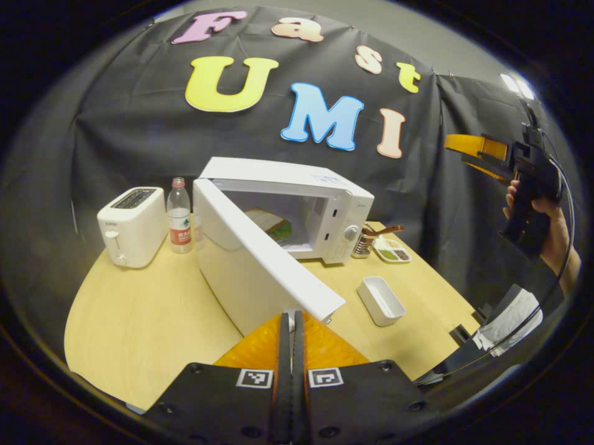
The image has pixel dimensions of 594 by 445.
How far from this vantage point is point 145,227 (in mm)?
394

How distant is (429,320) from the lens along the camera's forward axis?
41.7 cm

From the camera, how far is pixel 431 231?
100.5 centimetres

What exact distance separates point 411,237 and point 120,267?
4.648ft

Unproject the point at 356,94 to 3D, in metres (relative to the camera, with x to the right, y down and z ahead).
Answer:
(0.279, -0.667, 0.703)

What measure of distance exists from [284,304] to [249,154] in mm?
694

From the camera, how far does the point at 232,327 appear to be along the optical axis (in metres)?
0.331

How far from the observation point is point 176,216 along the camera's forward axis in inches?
18.11

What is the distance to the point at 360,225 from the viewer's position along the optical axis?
1.773ft

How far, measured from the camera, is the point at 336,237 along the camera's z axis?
1.792ft

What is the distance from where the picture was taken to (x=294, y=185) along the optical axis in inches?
17.57

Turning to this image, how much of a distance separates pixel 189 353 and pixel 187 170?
663 mm

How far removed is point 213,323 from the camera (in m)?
0.327

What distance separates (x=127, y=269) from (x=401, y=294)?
2.639 feet

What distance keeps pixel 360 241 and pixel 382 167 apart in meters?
0.542

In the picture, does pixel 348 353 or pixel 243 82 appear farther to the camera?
pixel 243 82

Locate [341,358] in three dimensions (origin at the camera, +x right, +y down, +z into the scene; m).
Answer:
(0.023, 0.077, 0.075)

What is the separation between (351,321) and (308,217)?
369mm

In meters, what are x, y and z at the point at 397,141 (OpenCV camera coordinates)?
(0.542, -0.495, 0.881)

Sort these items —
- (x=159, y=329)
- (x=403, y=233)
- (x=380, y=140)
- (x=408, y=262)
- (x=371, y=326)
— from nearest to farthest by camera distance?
(x=159, y=329)
(x=371, y=326)
(x=408, y=262)
(x=380, y=140)
(x=403, y=233)

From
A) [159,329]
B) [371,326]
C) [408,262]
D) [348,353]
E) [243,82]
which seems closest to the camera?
[348,353]

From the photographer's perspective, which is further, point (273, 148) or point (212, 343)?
point (273, 148)

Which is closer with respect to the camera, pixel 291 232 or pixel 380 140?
pixel 291 232
